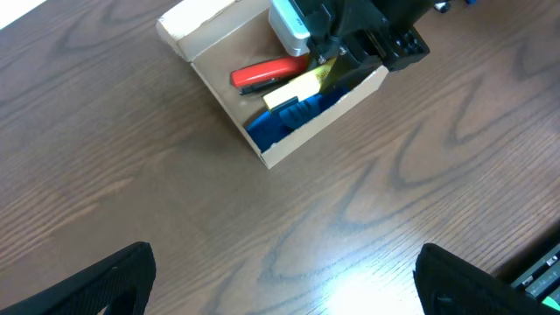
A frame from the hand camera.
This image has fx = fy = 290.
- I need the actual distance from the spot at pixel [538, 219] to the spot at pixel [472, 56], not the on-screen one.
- Around 232 millimetres
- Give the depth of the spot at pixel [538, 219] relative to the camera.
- Around 353 millimetres
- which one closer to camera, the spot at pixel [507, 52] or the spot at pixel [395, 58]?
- The spot at pixel [395, 58]
